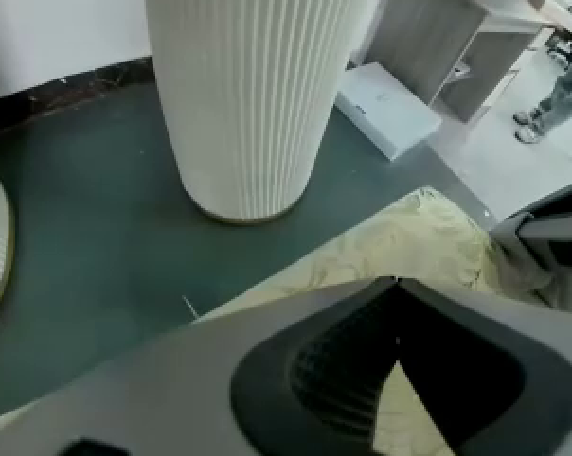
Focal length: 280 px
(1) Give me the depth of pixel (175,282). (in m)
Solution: 0.577 metres
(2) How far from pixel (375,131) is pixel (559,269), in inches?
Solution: 26.1 inches
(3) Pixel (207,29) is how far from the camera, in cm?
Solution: 24.9 centimetres
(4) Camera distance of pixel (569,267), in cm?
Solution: 13.0 centimetres
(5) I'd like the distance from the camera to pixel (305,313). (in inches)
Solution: 3.7 inches
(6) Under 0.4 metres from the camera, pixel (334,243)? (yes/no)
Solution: Yes
